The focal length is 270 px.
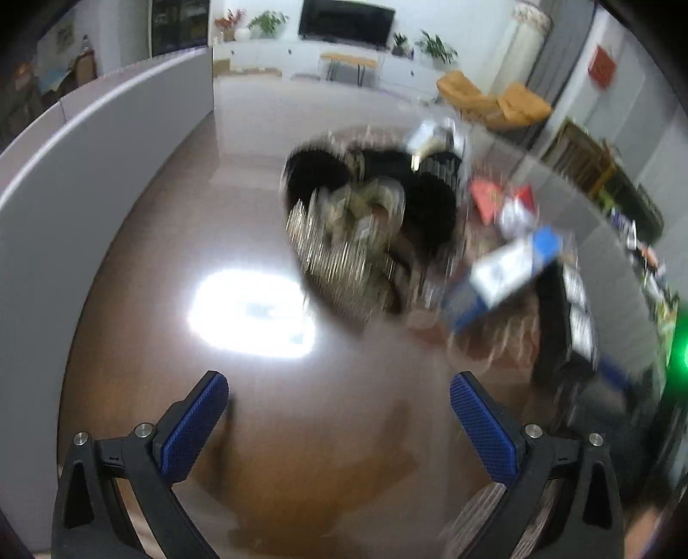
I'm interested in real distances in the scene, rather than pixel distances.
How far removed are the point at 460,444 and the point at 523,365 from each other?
0.283 ft

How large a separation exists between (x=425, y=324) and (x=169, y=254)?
18.5cm

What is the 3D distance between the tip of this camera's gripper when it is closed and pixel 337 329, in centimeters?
3.0

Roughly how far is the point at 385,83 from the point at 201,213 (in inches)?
115.89

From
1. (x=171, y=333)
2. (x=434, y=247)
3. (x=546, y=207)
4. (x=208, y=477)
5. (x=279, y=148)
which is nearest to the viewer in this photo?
(x=208, y=477)

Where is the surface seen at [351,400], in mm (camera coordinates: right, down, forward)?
(8, 56, 136)

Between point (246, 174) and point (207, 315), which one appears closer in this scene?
point (207, 315)

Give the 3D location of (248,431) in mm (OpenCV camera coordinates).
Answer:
(-46, 69, 119)

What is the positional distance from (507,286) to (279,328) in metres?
0.142

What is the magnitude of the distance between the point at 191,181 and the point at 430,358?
0.245 metres

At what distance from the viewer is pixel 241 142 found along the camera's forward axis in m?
0.244

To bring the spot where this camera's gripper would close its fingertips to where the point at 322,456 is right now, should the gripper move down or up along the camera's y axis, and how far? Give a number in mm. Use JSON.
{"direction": "down", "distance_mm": 47}

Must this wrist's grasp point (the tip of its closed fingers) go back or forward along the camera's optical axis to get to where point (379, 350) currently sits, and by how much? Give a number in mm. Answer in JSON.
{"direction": "forward", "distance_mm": 23}

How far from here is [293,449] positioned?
0.118 meters

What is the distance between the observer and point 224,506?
9.6cm

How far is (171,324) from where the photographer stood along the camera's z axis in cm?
13.8

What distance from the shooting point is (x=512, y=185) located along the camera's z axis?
0.320 metres

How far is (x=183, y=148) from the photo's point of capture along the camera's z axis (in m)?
0.226

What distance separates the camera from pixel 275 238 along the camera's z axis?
0.181 metres

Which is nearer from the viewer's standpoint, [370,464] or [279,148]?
[370,464]

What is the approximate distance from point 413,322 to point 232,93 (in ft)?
1.569

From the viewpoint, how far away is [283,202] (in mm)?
202

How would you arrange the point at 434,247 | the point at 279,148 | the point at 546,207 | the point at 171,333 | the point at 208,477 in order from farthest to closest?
the point at 546,207 > the point at 279,148 > the point at 434,247 > the point at 171,333 > the point at 208,477

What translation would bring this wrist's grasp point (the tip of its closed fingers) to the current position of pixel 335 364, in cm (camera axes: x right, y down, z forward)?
(-0.1, 0.3, 1.4)

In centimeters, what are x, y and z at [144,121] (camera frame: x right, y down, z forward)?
(-16.4, -15.0, 14.2)

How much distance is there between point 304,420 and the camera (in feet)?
0.416

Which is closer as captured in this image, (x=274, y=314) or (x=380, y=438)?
(x=380, y=438)
